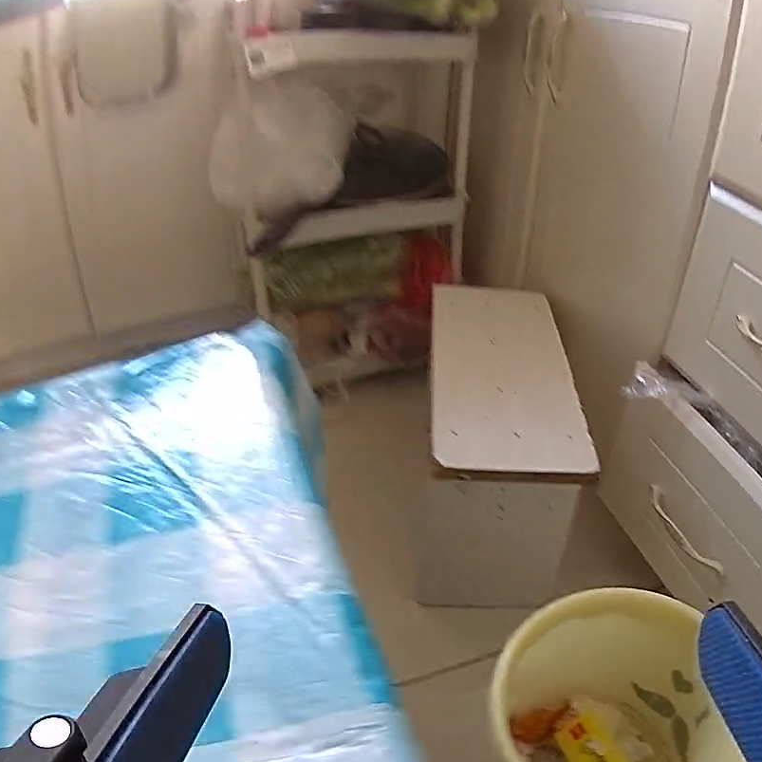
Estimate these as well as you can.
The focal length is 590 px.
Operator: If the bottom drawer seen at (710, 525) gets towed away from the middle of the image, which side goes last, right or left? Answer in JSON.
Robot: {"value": "left"}
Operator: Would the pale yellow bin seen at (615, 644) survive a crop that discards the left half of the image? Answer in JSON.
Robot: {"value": "yes"}
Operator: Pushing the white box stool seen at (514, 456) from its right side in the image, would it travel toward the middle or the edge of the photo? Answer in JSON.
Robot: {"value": "the middle"}
